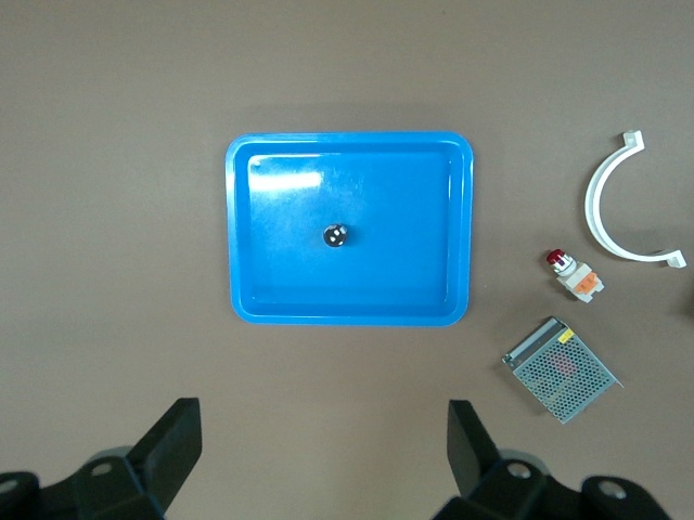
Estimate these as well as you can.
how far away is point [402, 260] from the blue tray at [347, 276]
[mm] Roughly 84 mm in a straight line.
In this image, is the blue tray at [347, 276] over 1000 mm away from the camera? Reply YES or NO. NO.
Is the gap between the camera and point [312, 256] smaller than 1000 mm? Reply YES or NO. YES.
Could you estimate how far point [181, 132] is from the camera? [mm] I'd estimate 598 mm.
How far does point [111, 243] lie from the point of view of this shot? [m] 0.626 m.
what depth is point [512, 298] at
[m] The camera is 0.609 m from point [512, 298].
